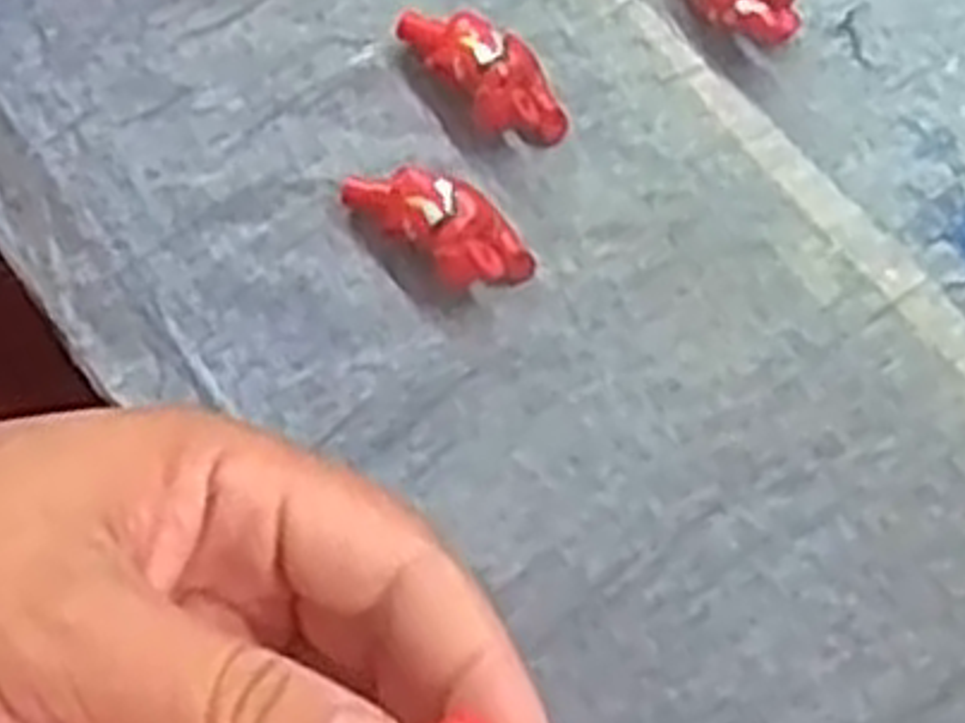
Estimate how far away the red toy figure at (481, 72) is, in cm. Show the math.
Edge pixels: (417, 12), (547, 148)
Real span ≈ 4.2 cm
Span in pixels = sqrt((547 - 417)^2 + (148 - 12)^2) = 188 px
Focal length ≈ 1620 px
Depth = focal length * real span / span in pixels = 1620 * 4.2 / 188 = 36.2 cm
